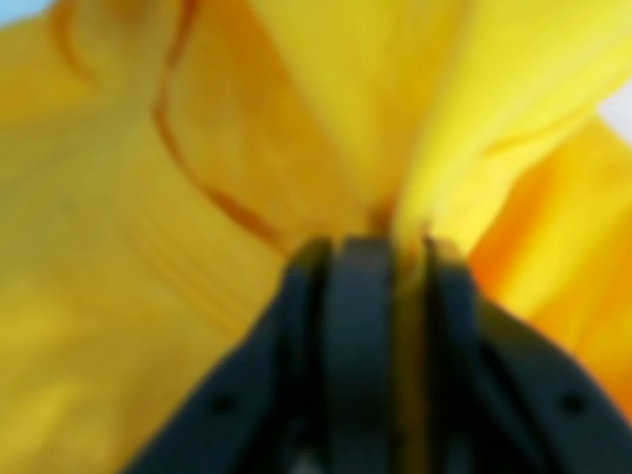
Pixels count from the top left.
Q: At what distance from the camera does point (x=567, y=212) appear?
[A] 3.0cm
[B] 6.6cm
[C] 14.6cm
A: [C] 14.6cm
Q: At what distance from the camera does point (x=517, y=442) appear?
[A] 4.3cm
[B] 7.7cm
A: [B] 7.7cm
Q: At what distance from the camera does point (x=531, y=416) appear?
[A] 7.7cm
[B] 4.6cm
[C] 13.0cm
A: [A] 7.7cm
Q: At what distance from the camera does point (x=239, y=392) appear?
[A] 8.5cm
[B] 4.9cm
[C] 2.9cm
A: [A] 8.5cm
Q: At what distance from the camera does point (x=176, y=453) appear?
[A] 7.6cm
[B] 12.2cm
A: [A] 7.6cm
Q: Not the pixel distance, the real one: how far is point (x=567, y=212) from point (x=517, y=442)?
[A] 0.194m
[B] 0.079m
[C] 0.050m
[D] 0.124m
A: [B] 0.079m
